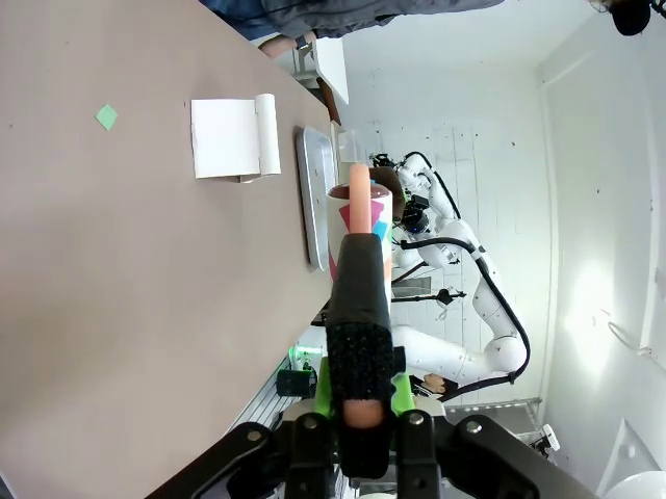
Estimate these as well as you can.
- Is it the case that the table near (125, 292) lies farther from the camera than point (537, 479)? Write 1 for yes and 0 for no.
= 1
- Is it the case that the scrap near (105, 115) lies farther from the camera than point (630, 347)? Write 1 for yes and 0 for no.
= 0
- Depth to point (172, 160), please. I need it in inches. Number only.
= 15.3
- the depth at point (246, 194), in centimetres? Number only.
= 58.1
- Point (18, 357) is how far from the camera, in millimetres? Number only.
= 187
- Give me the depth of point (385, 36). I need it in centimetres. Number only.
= 296.4
